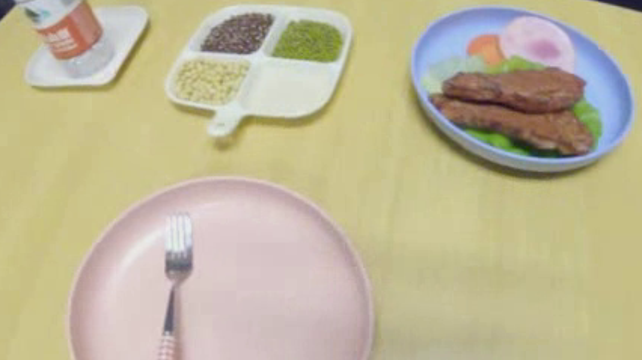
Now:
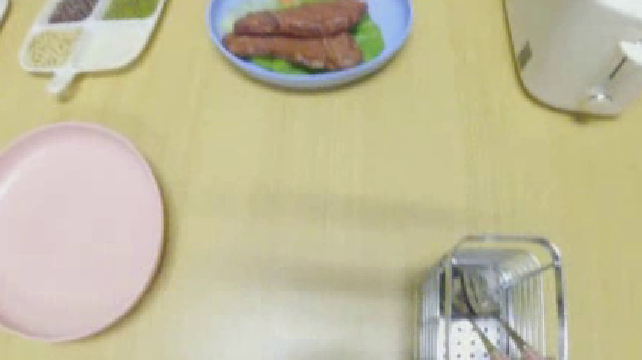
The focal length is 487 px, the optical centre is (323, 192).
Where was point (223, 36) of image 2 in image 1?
[431, 97]
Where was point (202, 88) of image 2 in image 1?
[401, 154]
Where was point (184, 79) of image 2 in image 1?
[379, 141]
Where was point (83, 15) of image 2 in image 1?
[248, 48]
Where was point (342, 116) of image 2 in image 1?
[564, 205]
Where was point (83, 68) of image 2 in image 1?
[253, 111]
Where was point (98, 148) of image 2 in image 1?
[280, 212]
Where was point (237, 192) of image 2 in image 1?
[451, 286]
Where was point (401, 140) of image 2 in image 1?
[625, 237]
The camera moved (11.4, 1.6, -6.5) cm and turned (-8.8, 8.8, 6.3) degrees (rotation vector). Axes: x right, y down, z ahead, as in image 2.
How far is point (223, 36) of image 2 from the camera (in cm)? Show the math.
Match in image 1: (431, 97)
Lens distortion: too large to triangulate
Depth by eye: about 44.1 cm
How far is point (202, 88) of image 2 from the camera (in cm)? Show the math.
Match in image 1: (401, 154)
Lens distortion: too large to triangulate
Depth by eye: about 44.5 cm
